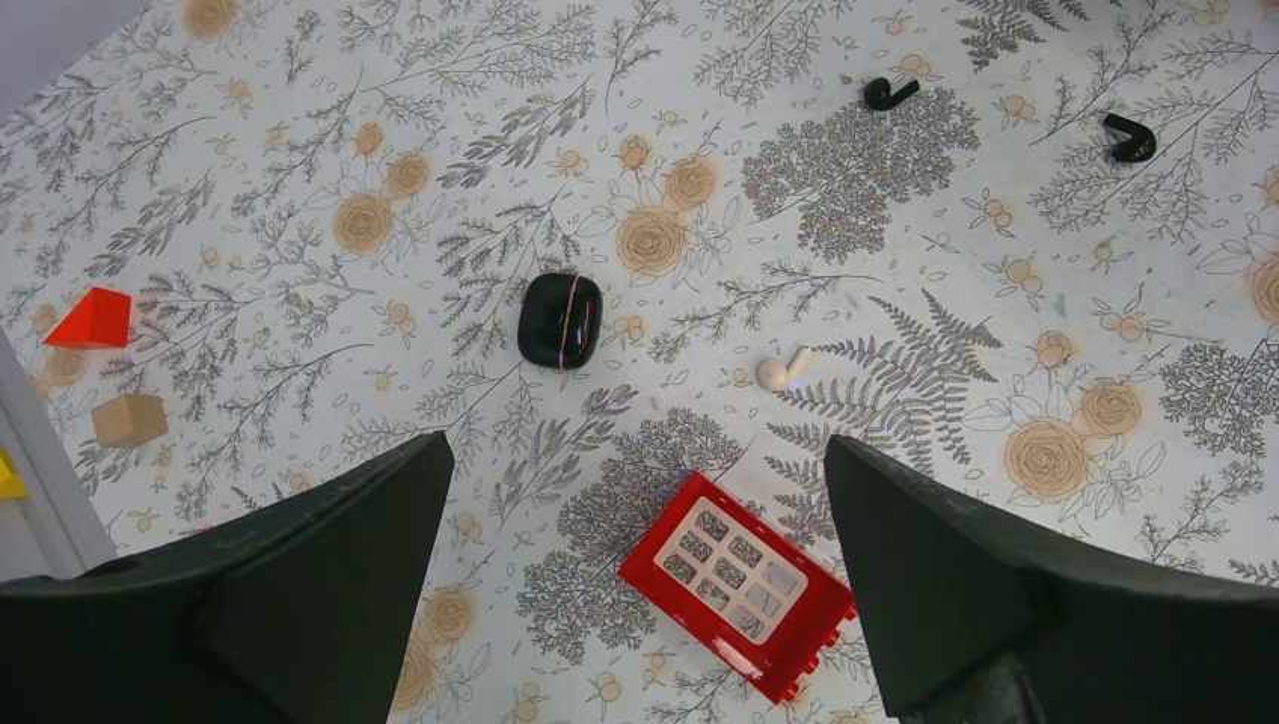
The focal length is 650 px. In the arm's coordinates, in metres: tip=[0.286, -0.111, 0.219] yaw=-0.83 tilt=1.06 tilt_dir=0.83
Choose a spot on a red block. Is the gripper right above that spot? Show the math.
Red block: at (739, 608)
Where the gripper would land: (692, 469)
Error right in the picture ~ 0.021 m
Error up in the picture ~ -0.071 m
Picture right, in the arm's axes = (cos(yaw), sin(yaw)) = (cos(-0.83), sin(-0.83)) = (0.675, -0.738)
Picture up, in the arm's axes = (-sin(yaw), cos(yaw)) = (0.738, 0.675)
Move = error right * picture right + error up * picture up = 0.021 * (0.675, -0.738) + (-0.071) * (0.738, 0.675) = (-0.038, -0.063) m
Goal = tip + move = (0.286, -0.111) + (-0.038, -0.063) = (0.248, -0.174) m
Distance to move = sqrt((-0.038)**2 + (-0.063)**2) = 0.074 m
Lined up (within 0.02 m)? 0.074 >= 0.02, so no
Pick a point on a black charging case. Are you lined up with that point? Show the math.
Black charging case: at (560, 317)
Where the gripper would land: (692, 469)
Error right in the picture ~ -0.071 m
Error up in the picture ~ 0.081 m
Picture right, in the arm's axes = (cos(yaw), sin(yaw)) = (cos(-0.83), sin(-0.83)) = (0.675, -0.738)
Picture up, in the arm's axes = (-sin(yaw), cos(yaw)) = (0.738, 0.675)
Move = error right * picture right + error up * picture up = -0.071 * (0.675, -0.738) + 0.081 * (0.738, 0.675) = (0.012, 0.107) m
Goal = tip + move = (0.286, -0.111) + (0.012, 0.107) = (0.298, -0.004) m
Distance to move = sqrt(0.012**2 + 0.107**2) = 0.108 m
Lined up (within 0.02 m)? 0.108 >= 0.02, so no
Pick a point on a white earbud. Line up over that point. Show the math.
White earbud: at (782, 370)
Where the gripper would land: (692, 469)
Error right in the picture ~ 0.045 m
Error up in the picture ~ 0.052 m
Picture right, in the arm's axes = (cos(yaw), sin(yaw)) = (cos(-0.83), sin(-0.83)) = (0.675, -0.738)
Picture up, in the arm's axes = (-sin(yaw), cos(yaw)) = (0.738, 0.675)
Move = error right * picture right + error up * picture up = 0.045 * (0.675, -0.738) + 0.052 * (0.738, 0.675) = (0.069, 0.002) m
Goal = tip + move = (0.286, -0.111) + (0.069, 0.002) = (0.355, -0.109) m
Distance to move = sqrt(0.069**2 + 0.002**2) = 0.069 m
Lined up to begin with (within 0.02 m)? 0.069 >= 0.02, so no
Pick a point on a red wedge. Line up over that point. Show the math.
Red wedge: at (92, 320)
Where the gripper would land: (692, 469)
Error right in the picture ~ -0.371 m
Error up in the picture ~ 0.090 m
Picture right, in the arm's axes = (cos(yaw), sin(yaw)) = (cos(-0.83), sin(-0.83)) = (0.675, -0.738)
Picture up, in the arm's axes = (-sin(yaw), cos(yaw)) = (0.738, 0.675)
Move = error right * picture right + error up * picture up = -0.371 * (0.675, -0.738) + 0.090 * (0.738, 0.675) = (-0.184, 0.335) m
Goal = tip + move = (0.286, -0.111) + (-0.184, 0.335) = (0.102, 0.224) m
Distance to move = sqrt((-0.184)**2 + 0.335**2) = 0.382 m
Lined up to begin with (within 0.02 m)? 0.382 >= 0.02, so no
